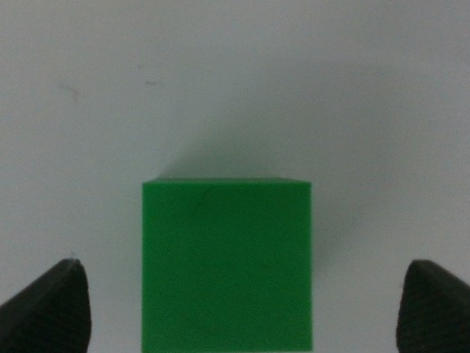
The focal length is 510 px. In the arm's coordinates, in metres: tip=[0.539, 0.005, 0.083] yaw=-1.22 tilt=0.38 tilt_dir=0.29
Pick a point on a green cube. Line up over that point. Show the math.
Green cube: pixel (228, 266)
Where the gripper would land: (237, 277)
Offset right in the picture: about -0.003 m
Offset up in the picture: about 0.003 m
Picture right, in the arm's axes = (cos(yaw), sin(yaw)) = (cos(-1.22), sin(-1.22)) = (0.344, -0.939)
Picture up, in the arm's axes = (-sin(yaw), cos(yaw)) = (0.939, 0.344)
Move = offset right * picture right + offset up * picture up = -0.003 * (0.344, -0.939) + 0.003 * (0.939, 0.344) = (0.002, 0.004) m
New position = tip + move = (0.539, 0.005) + (0.002, 0.004) = (0.541, 0.009) m
Distance to move = sqrt(0.002^2 + 0.004^2) = 0.004 m
Lined up before the move (within 0.02 m)? 0.004 < 0.02, so yes
